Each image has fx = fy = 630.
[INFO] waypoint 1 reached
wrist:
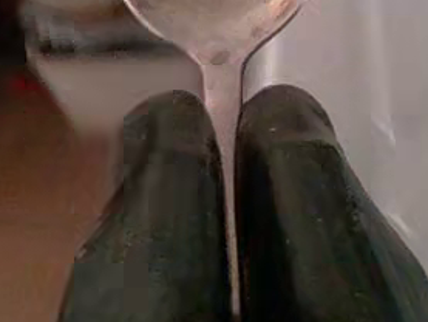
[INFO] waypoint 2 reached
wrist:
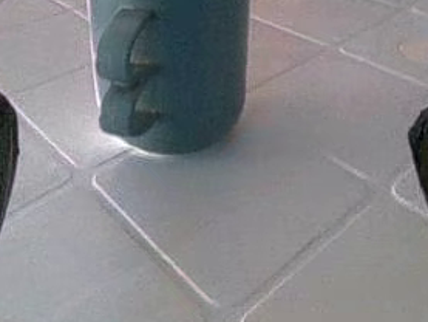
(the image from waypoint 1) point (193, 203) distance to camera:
6.9 cm
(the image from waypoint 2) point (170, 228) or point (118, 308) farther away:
Point (170, 228)
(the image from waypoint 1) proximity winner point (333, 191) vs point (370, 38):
Point (333, 191)
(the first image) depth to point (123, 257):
6.3 cm
